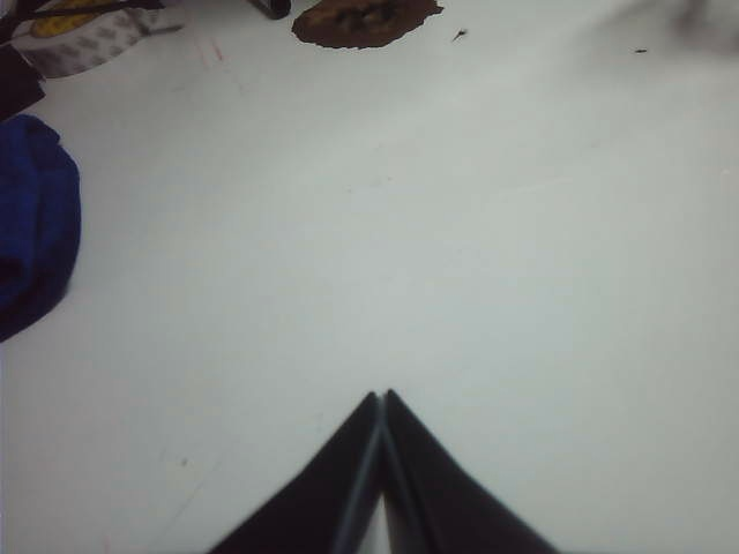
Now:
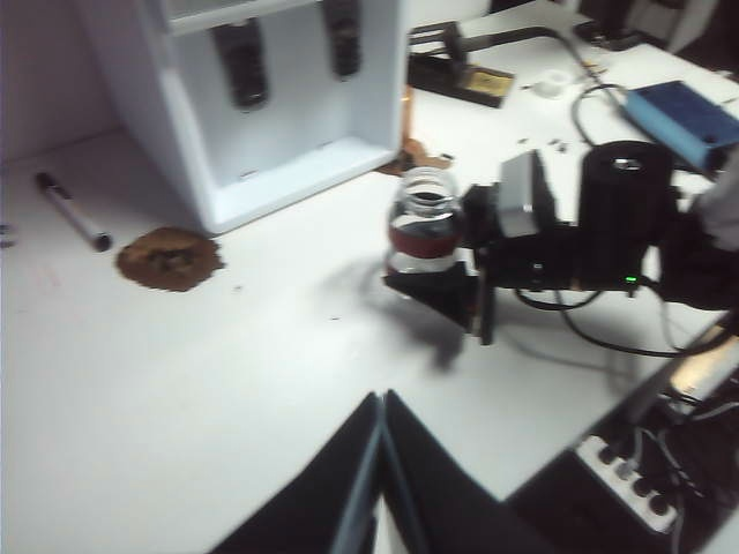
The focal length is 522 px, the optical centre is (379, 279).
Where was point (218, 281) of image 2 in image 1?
[430, 29]
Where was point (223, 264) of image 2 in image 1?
[436, 9]
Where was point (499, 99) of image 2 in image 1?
out of view
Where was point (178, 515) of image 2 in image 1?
[359, 347]
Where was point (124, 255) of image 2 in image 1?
[305, 19]
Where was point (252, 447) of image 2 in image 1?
[491, 251]
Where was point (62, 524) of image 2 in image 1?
[187, 342]
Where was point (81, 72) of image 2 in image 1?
out of view
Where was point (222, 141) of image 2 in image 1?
out of view
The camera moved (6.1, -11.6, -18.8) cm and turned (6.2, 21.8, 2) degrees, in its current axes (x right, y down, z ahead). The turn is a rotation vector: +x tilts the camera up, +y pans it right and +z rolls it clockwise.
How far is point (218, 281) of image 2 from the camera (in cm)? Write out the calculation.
Same point in image 1: (430, 29)
Lens distortion: small
Corrected for the turn = (430, 29) rotated by (-6.2, -21.8, -2) degrees = (221, 90)
Shift in y = 90 - 281 = -191 px
Pixels from centre = 90 - 279 = -189 px
Depth = (focal length × move down - pixels from centre × move ahead) / shift = (522 × (-11.6) - (-189) × (-18.8)) / (-191) = (-6055.2 - 3553.2) / (-191) = -9608.4 / (-191) = 50.3 cm
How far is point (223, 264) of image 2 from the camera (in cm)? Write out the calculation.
Same point in image 1: (436, 9)
Lens distortion: small
Corrected for the turn = (436, 9) rotated by (-6.2, -21.8, -2) degrees = (227, 71)
Shift in y = 71 - 264 = -193 px
Pixels from centre = 71 - 279 = -208 px
Depth = (focal length × move down - pixels from centre × move ahead) / shift = (522 × (-11.6) - (-208) × (-18.8)) / (-193) = (-6055.2 - 3910.4) / (-193) = -9965.6 / (-193) = 51.6 cm
